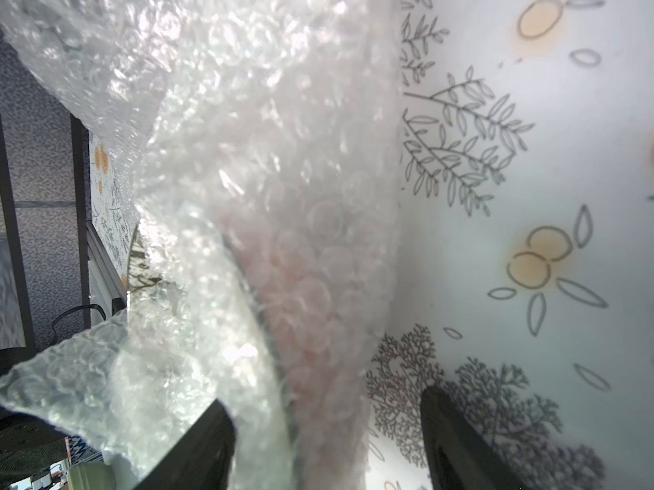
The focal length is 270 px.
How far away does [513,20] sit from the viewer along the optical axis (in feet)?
0.23

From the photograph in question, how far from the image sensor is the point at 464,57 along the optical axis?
3.12 inches

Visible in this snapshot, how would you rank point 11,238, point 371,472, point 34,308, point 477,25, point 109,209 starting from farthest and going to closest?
point 34,308, point 11,238, point 109,209, point 371,472, point 477,25

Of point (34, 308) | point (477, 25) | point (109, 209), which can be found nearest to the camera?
point (477, 25)

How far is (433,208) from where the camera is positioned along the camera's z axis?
0.09m

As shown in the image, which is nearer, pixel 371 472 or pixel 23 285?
pixel 371 472

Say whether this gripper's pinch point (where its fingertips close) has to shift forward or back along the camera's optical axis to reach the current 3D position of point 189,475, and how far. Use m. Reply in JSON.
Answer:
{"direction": "back", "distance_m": 0.031}

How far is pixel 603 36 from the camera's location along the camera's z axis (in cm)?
6.1

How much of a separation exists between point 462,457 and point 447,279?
4.5 centimetres

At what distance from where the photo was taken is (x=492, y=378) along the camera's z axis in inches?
3.24

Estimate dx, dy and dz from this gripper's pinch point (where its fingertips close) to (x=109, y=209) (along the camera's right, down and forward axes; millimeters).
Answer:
(-293, -96, 274)

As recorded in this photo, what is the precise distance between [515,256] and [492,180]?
0.067 ft

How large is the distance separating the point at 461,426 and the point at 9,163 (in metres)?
0.62

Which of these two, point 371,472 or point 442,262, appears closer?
point 442,262

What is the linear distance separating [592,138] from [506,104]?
0.02m

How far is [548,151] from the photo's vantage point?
2.72 inches

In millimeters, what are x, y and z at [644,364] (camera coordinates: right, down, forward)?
(72, 25, 62)

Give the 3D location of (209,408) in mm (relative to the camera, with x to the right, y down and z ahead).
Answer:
(-36, 46, 83)

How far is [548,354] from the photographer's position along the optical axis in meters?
0.07

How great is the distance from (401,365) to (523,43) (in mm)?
98

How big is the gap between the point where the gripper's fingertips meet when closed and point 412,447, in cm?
3.8

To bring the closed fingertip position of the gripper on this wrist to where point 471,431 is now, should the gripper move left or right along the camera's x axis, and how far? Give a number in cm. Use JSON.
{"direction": "right", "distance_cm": 4.1}

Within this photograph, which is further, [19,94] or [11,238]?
[11,238]

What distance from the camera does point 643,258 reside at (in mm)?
60

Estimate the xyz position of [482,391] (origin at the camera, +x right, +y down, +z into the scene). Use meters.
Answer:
(0.048, 0.042, 0.085)

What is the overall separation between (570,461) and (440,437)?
0.04 meters

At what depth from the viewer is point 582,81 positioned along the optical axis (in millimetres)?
64
